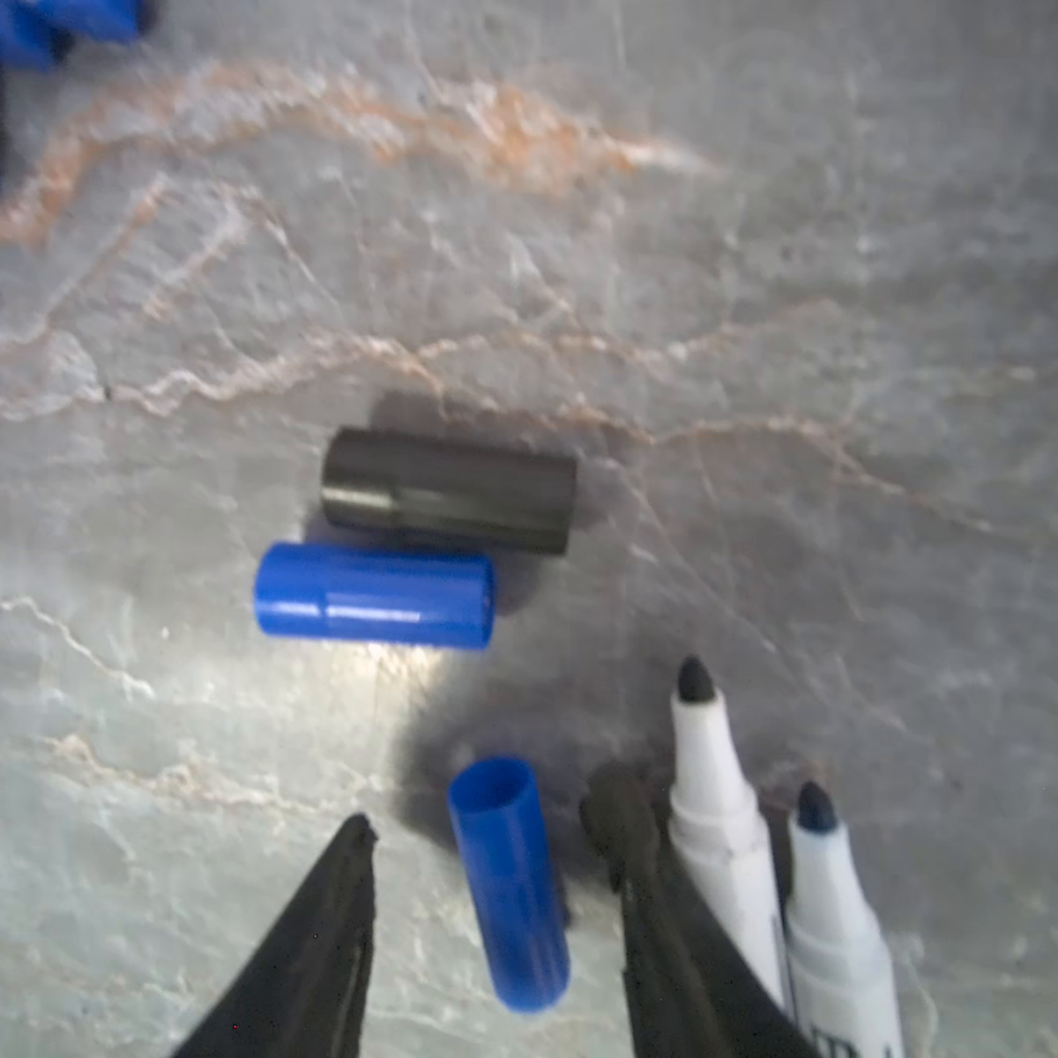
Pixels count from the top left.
In the photo, is the blue-tipped marker at (830,916) further right or further left than the black cap at (449,490)?
=> right
To get to the black-tipped marker at (714,805), must the blue cap at (375,596) move right or left in the picture?
=> right
Toward the blue-tipped marker at (830,916) in the image: is the black cap at (449,490) moved up or down?
=> down
with the blue cap at (375,596) as reference, is the black-tipped marker at (714,805) up or down in the image
=> down
